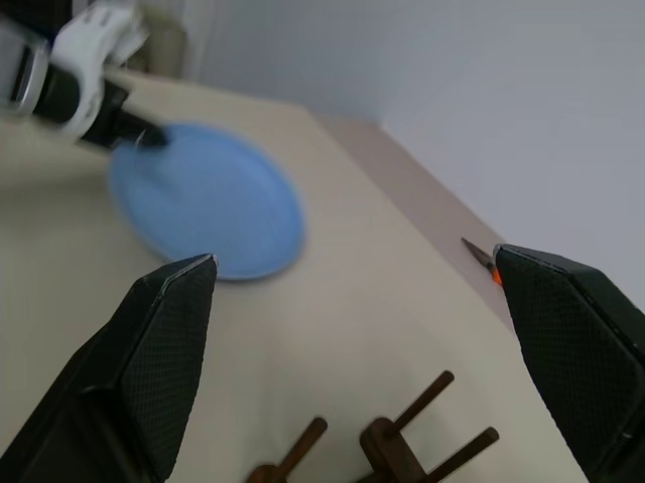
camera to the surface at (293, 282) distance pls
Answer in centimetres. From the lens, the surface at (293, 282) is about 39.9 centimetres away.
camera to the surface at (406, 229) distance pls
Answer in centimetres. From the lens, the surface at (406, 229) is about 58.3 centimetres away.
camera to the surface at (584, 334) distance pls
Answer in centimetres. From the lens, the surface at (584, 334) is about 6.9 centimetres away.
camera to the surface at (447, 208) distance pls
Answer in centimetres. From the lens, the surface at (447, 208) is about 71.2 centimetres away.
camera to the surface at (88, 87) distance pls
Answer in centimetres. From the lens, the surface at (88, 87) is about 29.2 centimetres away.
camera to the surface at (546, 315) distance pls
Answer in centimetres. From the lens, the surface at (546, 315) is about 8.0 centimetres away.
